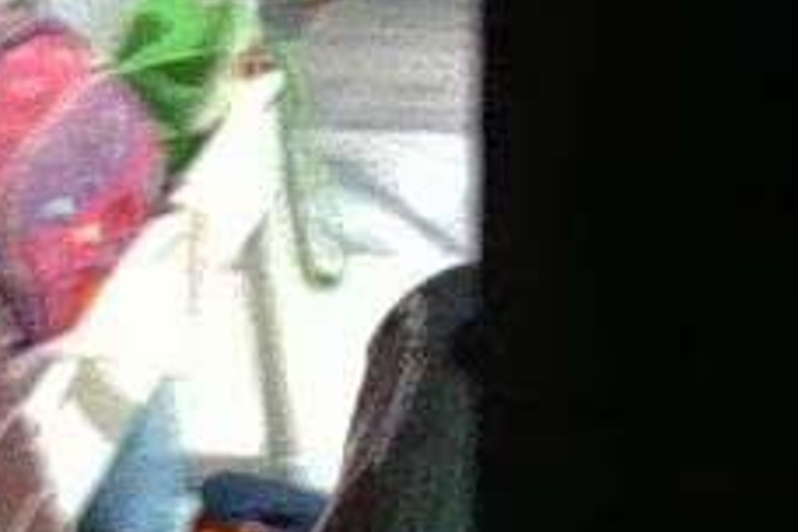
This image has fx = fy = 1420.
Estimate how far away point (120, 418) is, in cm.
85.0
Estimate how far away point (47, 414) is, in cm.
76.4
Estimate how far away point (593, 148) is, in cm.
5.0
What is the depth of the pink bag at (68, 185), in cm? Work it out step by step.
Physical size ≈ 17.6 cm
Opposite edges: (7, 10), (102, 280)
Apparent size = √((102 - 7)² + (280 - 10)²) = 286 px
Depth = focal length · physical size / apparent size = 1420 · 17.6 / 286 = 87.4 cm
